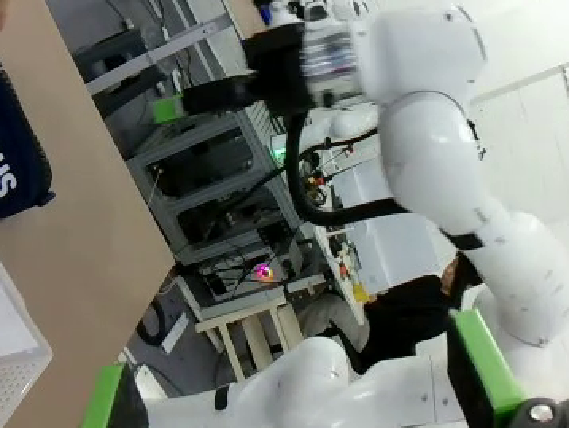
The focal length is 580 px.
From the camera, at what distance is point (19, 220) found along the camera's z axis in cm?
70.6

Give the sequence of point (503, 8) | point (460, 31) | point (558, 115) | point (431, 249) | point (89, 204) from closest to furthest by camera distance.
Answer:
point (460, 31) → point (89, 204) → point (431, 249) → point (503, 8) → point (558, 115)

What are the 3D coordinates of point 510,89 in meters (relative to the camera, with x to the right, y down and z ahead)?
(1.715, -0.921, 4.065)

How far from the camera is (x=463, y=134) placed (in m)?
0.53

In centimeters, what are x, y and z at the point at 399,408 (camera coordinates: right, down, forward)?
(16.9, 28.5, 80.5)

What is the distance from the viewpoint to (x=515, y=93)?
4.07 meters

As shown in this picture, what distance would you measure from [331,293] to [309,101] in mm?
2523

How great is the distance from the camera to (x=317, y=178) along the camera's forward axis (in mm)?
2626

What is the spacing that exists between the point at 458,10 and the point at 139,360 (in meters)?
2.12

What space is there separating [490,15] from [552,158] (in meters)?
1.26

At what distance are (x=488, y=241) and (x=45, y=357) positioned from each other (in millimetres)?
485

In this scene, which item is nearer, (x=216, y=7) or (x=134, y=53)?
(x=134, y=53)

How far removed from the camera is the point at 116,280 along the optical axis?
87.9 centimetres

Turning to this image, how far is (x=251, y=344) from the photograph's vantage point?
302.9 cm

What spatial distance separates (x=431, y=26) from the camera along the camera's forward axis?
52.5cm

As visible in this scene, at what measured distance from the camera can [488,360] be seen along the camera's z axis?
0.391ft

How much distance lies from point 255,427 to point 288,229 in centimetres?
186.8

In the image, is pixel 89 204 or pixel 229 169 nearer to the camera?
pixel 89 204

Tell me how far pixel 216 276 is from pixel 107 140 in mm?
1915

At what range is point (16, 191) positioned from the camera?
0.64 m

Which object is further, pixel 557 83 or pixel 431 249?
pixel 557 83

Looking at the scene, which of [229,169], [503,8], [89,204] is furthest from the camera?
[503,8]

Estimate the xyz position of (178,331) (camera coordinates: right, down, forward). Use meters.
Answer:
(-0.503, 0.565, 2.694)
